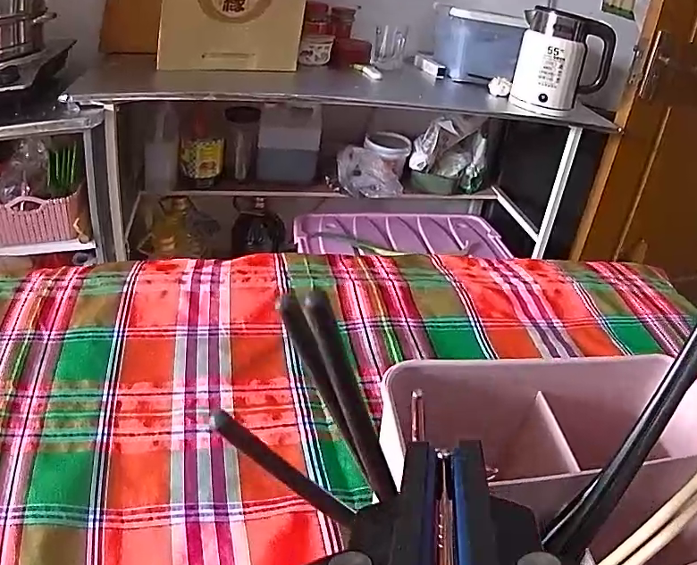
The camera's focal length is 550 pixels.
**Question:** Tell me the distance from the viewpoint to the surface at [515, 288]. Give it in metres. Format: JSON
**Answer:** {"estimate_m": 0.525}

**Question:** Please tell me the depth of the surface at [563, 459] as seen from the camera. Give it in metres. Format: JSON
**Answer:** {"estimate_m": 0.202}

**Question:** depth from camera for the surface at [329, 251]
Give it in metres. Format: JSON
**Answer:** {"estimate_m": 1.315}

